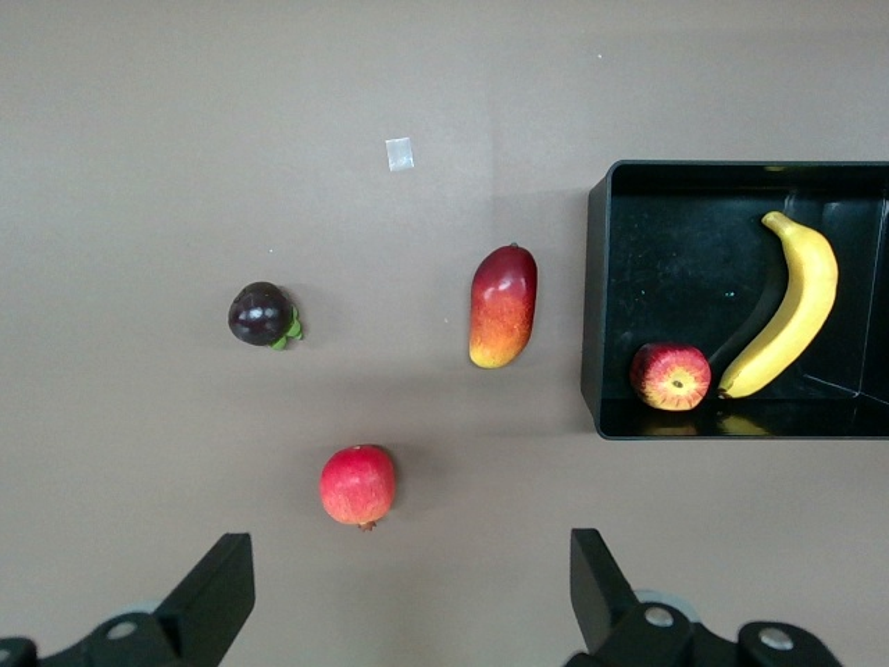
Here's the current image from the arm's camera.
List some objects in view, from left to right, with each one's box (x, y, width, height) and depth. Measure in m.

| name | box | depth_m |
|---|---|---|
| red pomegranate | [319, 445, 77, 86] | 0.521 |
| black plastic tray | [581, 161, 308, 278] | 0.548 |
| red apple | [629, 342, 82, 69] | 0.506 |
| yellow banana | [718, 211, 121, 186] | 0.516 |

